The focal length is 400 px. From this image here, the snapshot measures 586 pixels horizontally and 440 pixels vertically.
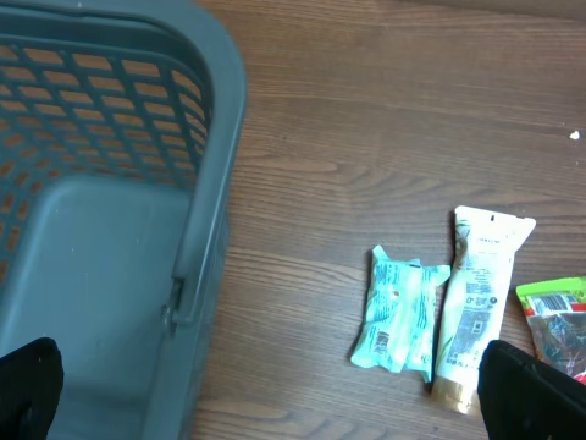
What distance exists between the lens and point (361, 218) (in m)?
0.472

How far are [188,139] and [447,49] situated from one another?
388 mm

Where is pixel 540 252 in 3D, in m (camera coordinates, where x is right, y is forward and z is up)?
(0.277, 0.463, -0.036)

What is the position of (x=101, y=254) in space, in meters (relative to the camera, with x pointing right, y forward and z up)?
(-0.214, 0.429, -0.039)

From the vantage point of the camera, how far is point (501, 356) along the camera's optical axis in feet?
0.278

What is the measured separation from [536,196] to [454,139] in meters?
0.113

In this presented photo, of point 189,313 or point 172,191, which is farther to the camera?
point 172,191

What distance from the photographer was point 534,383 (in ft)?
0.246

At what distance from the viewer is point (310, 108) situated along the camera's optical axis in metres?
0.509

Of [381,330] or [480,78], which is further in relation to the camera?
[480,78]

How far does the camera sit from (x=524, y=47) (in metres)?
0.536

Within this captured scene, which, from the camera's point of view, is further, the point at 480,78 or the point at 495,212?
the point at 480,78

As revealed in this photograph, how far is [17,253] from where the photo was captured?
1.355 ft

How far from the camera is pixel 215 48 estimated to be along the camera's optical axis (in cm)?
20.7

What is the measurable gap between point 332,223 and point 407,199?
9.3 centimetres

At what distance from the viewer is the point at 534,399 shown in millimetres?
74

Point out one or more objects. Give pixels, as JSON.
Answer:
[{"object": "grey plastic mesh basket", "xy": [56, 183]}]

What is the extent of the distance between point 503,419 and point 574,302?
1.350 ft
